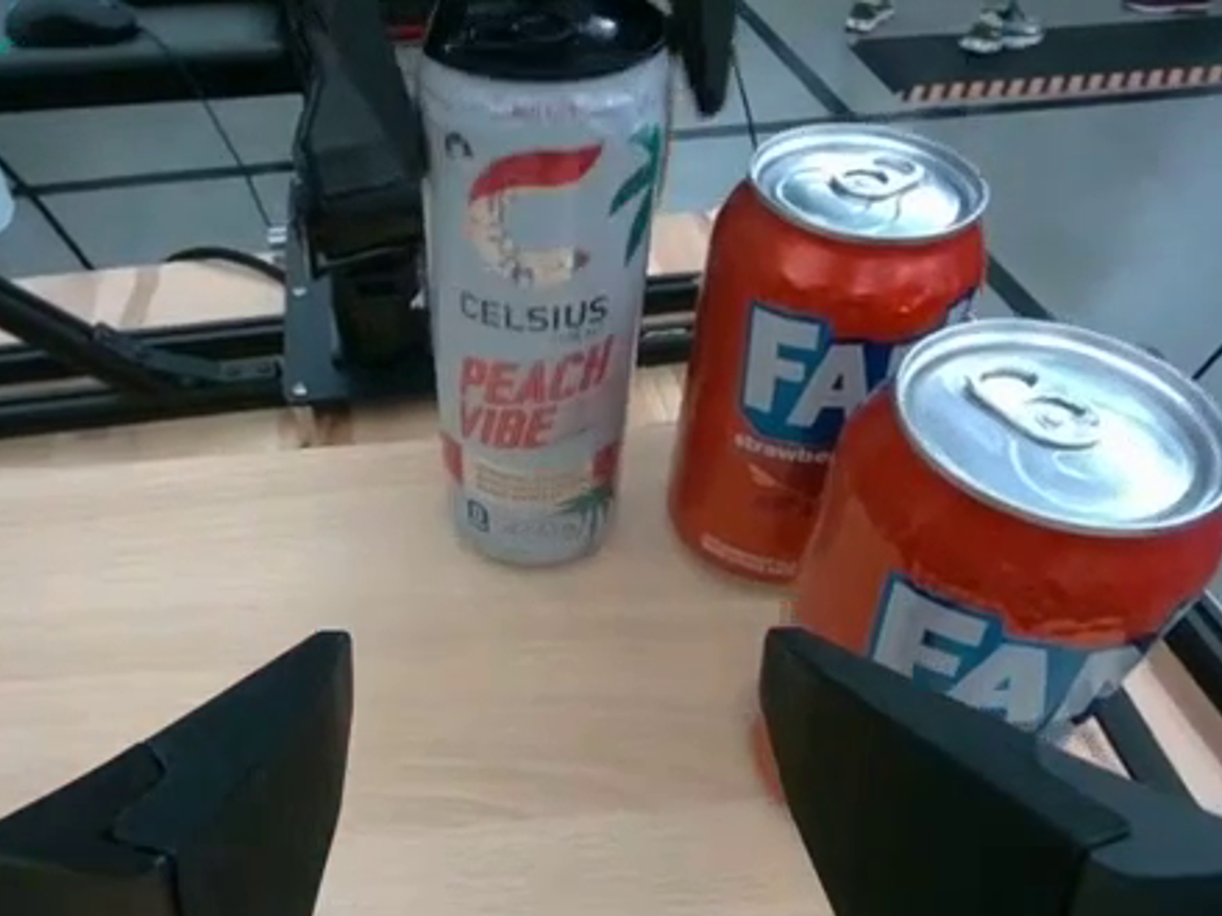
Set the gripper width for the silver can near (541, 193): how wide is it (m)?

0.055 metres wide.

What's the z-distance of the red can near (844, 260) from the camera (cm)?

Around 20.6 centimetres.

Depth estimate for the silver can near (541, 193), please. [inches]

It's 7.8 inches away.

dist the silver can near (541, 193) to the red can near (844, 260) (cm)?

About 7.2 centimetres, straight-line.

